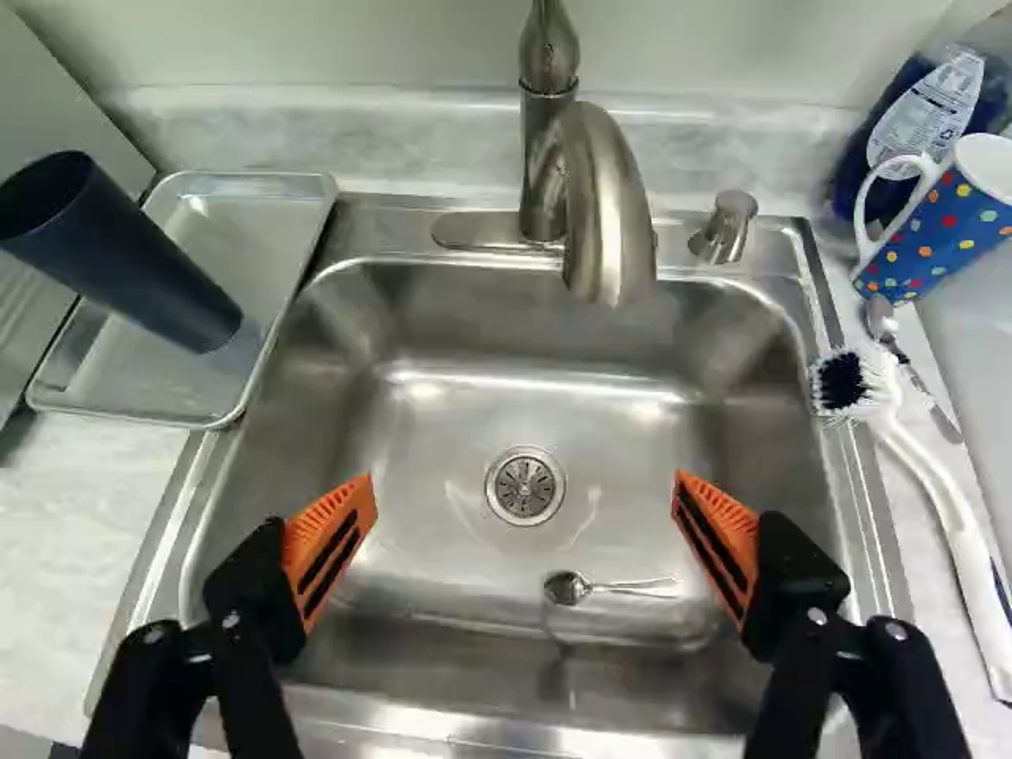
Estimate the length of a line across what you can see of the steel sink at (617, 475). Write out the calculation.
Physical size: about 62.2 cm
Edges: (176, 475), (876, 475)
Size in the image = 876 - 176 = 700 px
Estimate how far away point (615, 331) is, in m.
0.499
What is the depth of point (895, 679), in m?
0.087
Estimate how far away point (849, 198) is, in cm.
39.1
